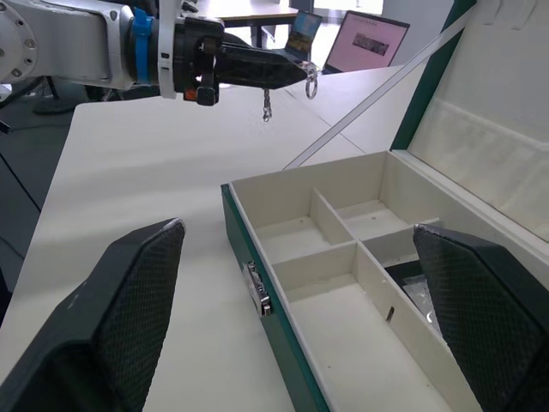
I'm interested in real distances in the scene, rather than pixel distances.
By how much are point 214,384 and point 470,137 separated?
269 mm

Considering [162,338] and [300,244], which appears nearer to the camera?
[162,338]

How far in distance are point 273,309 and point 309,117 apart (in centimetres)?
42.9

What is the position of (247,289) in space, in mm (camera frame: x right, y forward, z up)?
(-20, 266, -65)

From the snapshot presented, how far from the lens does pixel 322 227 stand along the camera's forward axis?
304mm

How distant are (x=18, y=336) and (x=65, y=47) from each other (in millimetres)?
209

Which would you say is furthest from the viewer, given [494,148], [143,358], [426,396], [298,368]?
[494,148]

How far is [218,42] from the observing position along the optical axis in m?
0.255

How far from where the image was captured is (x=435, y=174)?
28.9 centimetres

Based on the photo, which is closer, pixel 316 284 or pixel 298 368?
pixel 298 368

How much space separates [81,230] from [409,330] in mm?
307

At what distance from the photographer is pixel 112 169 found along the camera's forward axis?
1.397 feet

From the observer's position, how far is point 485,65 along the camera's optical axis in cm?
26.2

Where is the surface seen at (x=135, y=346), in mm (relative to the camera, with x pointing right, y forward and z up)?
(-27, 66, -27)

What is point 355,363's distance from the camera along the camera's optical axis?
211 mm

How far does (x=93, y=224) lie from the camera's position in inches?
13.35

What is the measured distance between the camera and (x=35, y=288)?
0.276 meters
